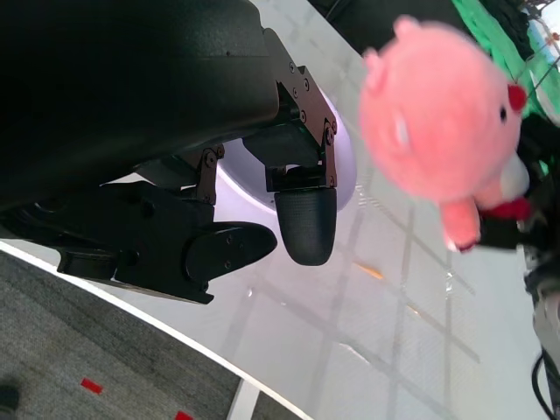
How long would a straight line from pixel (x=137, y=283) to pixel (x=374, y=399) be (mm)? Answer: Around 315mm.
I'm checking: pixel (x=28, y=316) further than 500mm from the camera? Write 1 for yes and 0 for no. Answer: 1
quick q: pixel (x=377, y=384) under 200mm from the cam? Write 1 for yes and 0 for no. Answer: 0
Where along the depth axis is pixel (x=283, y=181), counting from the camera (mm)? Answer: 125mm or so.
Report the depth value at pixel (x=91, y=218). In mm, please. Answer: Looks like 72mm.
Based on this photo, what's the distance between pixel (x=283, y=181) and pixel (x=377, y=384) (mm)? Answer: Close to 290mm.
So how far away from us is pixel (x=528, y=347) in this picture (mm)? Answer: It's roughly 554mm from the lens.
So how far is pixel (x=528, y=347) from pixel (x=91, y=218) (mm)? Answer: Looks like 686mm.
